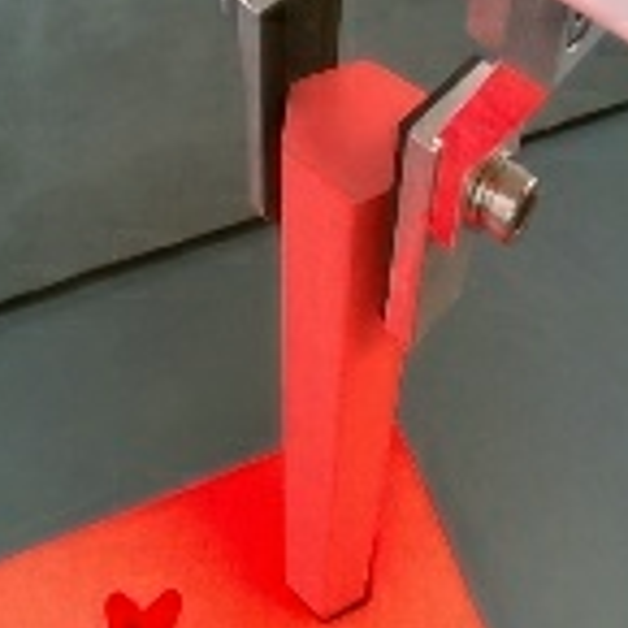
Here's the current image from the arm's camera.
1. What's the distance from my viewpoint to pixel (539,339)?
In this image, the depth of pixel (539,339) is roughly 0.369 metres.
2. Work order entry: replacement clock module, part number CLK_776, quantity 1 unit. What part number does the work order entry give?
CLK_776
3. What's the front-to-back distance from pixel (374,565) to pixel (171,197), relative to the camera?
Depth-wise, pixel (171,197) exceeds pixel (374,565) by 0.136 metres.
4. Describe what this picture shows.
A red six-sided post stands upright on a flat orange-red surface, between metal gripper jaws, with a grey background behind it.
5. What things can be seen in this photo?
A red hexagonal post, metal gripper jaws, a metal bolt, an orange-red base with a dark red mark, and grey surfaces.
6. Is the gap between the camera and the upright rod at (331,357) smaller than 0.07 metres? Write 1 for yes and 0 for no.
0
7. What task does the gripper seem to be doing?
It seems to be gripping or lining up with the post, either to pick it up or to place it.
